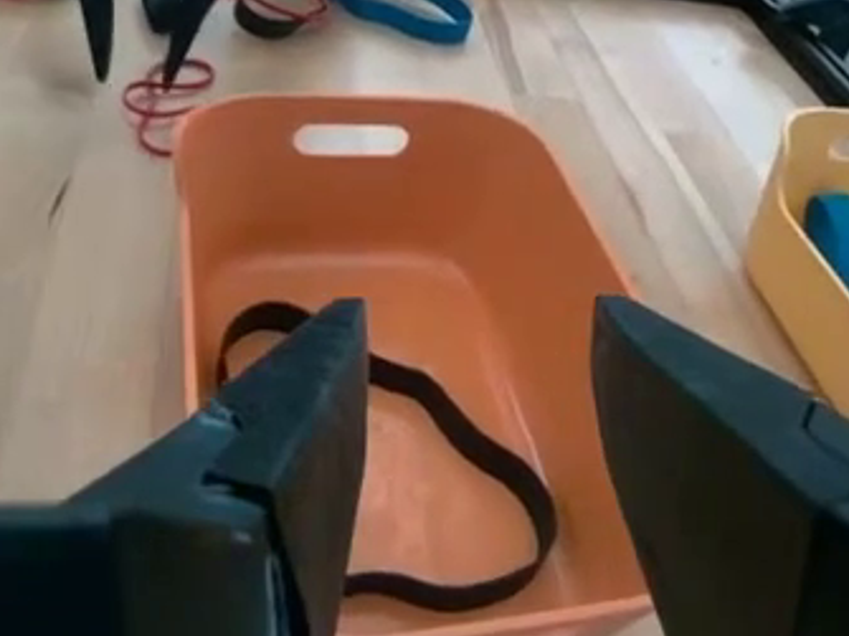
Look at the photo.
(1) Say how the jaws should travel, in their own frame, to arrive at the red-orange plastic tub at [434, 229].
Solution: 0.8 cm right; 8.4 cm down; 24.1 cm forward.
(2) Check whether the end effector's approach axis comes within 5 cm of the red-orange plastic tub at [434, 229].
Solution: Nope.
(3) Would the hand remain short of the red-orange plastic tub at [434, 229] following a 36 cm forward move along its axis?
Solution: Nope.
